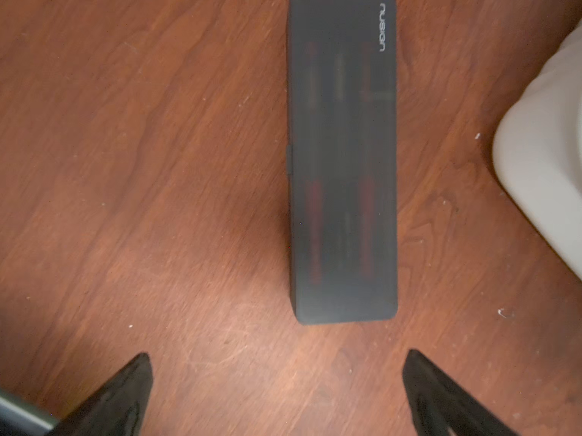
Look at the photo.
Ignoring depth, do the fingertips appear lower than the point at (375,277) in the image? yes
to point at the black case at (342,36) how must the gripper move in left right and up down 41 millimeters to the right, 110 millimeters up
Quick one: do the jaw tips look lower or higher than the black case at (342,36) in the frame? lower
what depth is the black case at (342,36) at 167 millimeters
